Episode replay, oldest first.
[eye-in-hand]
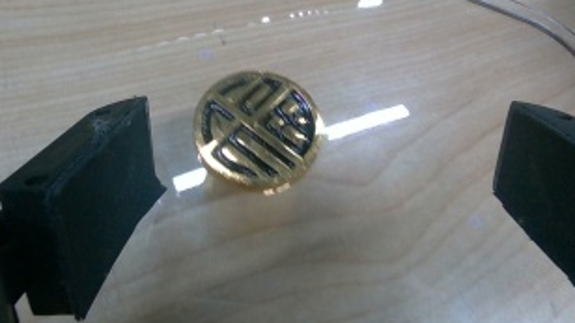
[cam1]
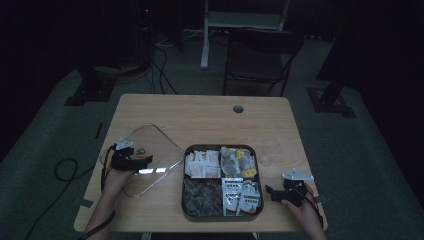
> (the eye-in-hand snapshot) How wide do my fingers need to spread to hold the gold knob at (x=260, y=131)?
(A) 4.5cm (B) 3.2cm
(B) 3.2cm
